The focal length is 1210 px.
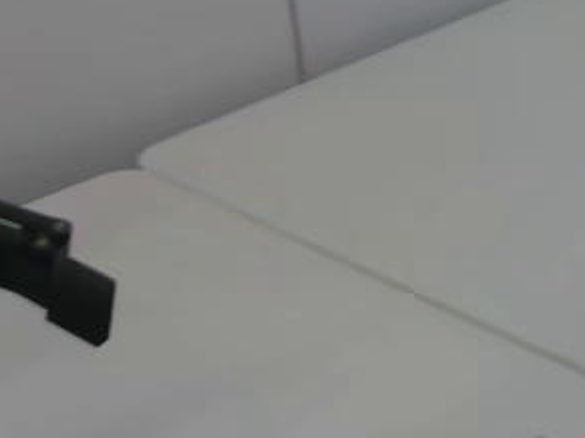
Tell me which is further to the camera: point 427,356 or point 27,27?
point 27,27

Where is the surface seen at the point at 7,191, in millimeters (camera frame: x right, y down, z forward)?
(-207, -20, 869)

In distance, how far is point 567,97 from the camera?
0.832 metres

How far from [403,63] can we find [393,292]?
35.2 centimetres

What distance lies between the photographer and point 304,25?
95.8 cm

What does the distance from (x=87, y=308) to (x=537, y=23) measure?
0.658m

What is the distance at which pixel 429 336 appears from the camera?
1.932ft

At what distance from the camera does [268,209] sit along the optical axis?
747mm

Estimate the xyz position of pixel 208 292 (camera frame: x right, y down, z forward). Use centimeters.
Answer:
(-4.6, 4.0, 66.3)

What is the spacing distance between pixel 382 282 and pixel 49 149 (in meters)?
0.333

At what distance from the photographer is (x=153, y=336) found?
0.628 m

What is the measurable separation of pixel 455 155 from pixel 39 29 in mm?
300

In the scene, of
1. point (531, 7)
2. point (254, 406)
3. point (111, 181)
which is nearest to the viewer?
point (254, 406)

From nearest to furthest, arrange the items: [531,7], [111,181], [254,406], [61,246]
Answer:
1. [61,246]
2. [254,406]
3. [111,181]
4. [531,7]

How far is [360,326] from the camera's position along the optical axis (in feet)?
1.994

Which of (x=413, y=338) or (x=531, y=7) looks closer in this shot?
(x=413, y=338)

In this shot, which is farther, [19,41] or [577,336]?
[19,41]

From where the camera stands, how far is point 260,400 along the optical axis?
56.0 cm

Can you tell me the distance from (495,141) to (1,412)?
36.7cm

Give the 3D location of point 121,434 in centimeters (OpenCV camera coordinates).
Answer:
(-7.8, 9.9, 54.9)

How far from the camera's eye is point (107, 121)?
894 millimetres

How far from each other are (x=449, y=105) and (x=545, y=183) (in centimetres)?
15.1

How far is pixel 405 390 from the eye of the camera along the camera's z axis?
551 mm
